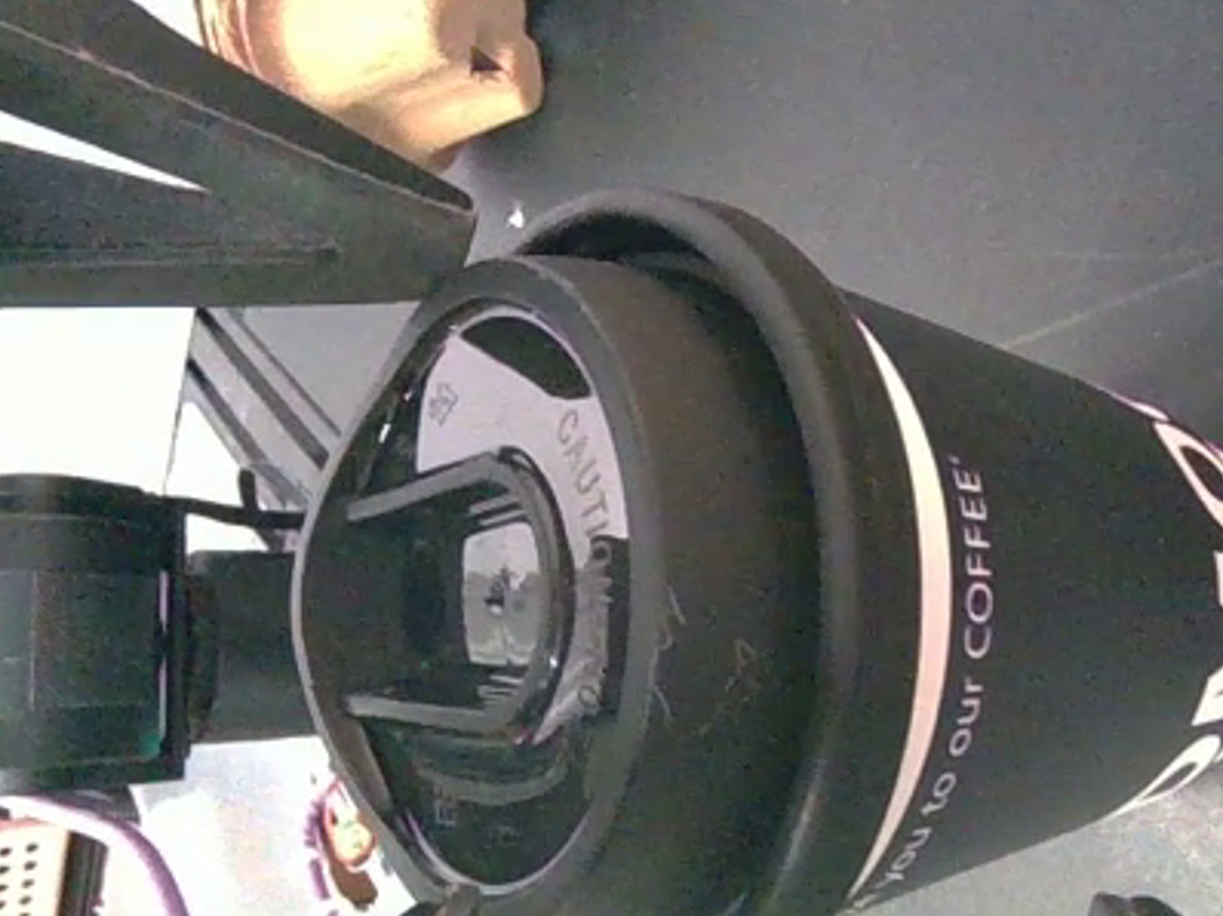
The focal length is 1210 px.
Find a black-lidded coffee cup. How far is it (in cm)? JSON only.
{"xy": [742, 600], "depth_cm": 10.2}
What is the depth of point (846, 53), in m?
0.262
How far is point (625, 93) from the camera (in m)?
0.330
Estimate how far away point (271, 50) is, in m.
0.313
